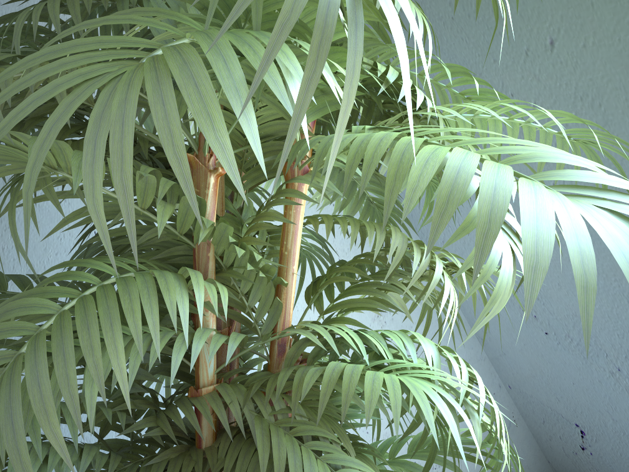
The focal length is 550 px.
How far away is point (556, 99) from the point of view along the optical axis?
1235mm

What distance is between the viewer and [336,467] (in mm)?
575

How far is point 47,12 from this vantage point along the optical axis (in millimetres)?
768

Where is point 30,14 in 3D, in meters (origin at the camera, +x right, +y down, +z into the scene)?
(-0.30, -0.24, 0.59)

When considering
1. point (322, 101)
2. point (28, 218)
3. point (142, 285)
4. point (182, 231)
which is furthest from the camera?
point (182, 231)

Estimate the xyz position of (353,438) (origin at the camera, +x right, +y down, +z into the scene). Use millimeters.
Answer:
(46, 238, 651)

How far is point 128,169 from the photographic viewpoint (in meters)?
0.24

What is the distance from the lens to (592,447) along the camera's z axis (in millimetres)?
2055

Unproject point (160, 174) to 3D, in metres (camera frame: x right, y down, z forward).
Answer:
(-0.15, -0.06, 0.54)

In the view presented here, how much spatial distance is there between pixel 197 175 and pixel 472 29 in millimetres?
964

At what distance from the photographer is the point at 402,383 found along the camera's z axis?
0.62m

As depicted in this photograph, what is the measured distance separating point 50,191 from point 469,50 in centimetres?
112

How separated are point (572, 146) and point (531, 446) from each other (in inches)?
78.1

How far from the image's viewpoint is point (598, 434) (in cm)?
196

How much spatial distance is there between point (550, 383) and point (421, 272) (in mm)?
1596

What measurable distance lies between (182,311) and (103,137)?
0.27m

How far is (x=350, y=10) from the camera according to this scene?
9.1 inches

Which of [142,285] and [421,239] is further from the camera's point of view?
[421,239]

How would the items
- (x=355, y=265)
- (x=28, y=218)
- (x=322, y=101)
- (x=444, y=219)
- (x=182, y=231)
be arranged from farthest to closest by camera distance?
(x=355, y=265) > (x=182, y=231) > (x=322, y=101) > (x=444, y=219) > (x=28, y=218)

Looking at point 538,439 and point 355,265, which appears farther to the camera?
point 538,439

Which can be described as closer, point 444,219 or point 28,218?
point 28,218

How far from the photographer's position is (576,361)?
1.80 m

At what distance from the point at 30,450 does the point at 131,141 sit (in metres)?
0.63
